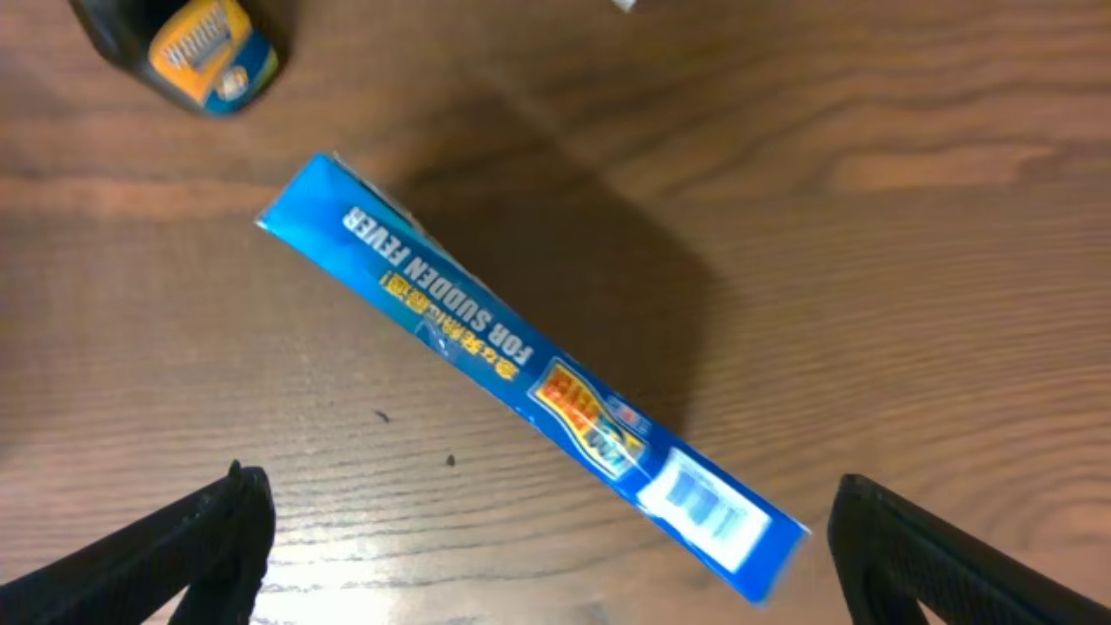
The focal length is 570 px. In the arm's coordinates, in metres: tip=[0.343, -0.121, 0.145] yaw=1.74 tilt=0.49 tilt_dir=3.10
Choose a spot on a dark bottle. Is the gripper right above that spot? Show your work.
Dark bottle: pixel (186, 44)
Going straight down, the gripper lands at: (513, 406)
Error right in the image ≈ -0.112 m
Error up in the image ≈ 0.127 m
Image right, in the arm's axes = (cos(yaw), sin(yaw)) = (cos(1.74), sin(1.74)) = (-0.168, 0.986)
Image up, in the arm's axes = (-sin(yaw), cos(yaw)) = (-0.986, -0.168)
Move = error right * image right + error up * image up = -0.112 * (-0.168, 0.986) + 0.127 * (-0.986, -0.168) = (-0.106, -0.132) m
Goal = tip + move = (0.343, -0.121) + (-0.106, -0.132) = (0.237, -0.253) m
Distance to move = sqrt((-0.106)^2 + (-0.132)^2) = 0.169 m
Lined up (within 0.02 m)? 0.169 >= 0.02, so no
